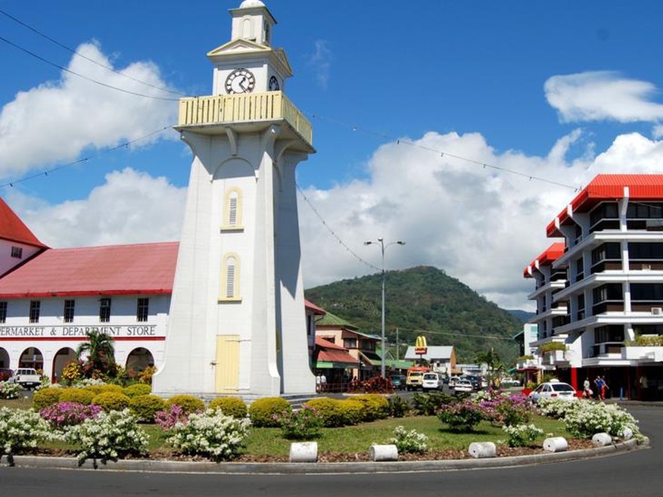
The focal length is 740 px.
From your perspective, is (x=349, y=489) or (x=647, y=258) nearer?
(x=349, y=489)

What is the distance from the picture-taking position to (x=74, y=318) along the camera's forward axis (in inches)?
1927

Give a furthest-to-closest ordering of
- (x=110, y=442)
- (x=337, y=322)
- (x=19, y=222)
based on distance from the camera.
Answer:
(x=337, y=322), (x=19, y=222), (x=110, y=442)

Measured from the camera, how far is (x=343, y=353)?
69794 mm

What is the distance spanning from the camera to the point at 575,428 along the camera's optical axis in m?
19.0

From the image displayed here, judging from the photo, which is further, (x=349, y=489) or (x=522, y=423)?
(x=522, y=423)

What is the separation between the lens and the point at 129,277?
48.4 m

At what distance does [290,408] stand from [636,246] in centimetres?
3593

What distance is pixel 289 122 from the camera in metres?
30.1

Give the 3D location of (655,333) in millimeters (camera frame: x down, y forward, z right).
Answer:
(5653, 48203, 21372)

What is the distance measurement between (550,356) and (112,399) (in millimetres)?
41070

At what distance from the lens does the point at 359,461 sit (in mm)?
14687

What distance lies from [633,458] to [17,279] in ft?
149

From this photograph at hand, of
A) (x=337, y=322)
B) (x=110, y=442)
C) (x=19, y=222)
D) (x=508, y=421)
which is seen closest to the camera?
(x=110, y=442)

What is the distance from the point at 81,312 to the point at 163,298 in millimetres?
6061

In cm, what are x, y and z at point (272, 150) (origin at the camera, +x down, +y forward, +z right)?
(-403, 3040, -242)

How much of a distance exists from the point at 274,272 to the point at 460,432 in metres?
12.3

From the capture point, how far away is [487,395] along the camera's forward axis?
2077 cm

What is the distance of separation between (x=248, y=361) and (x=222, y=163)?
26.7 feet

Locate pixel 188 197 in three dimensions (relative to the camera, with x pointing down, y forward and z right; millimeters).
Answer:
(-2079, 30547, -5812)

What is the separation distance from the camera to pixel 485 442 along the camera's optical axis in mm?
16533

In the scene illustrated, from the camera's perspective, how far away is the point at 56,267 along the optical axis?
173ft

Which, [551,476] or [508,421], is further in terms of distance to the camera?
[508,421]
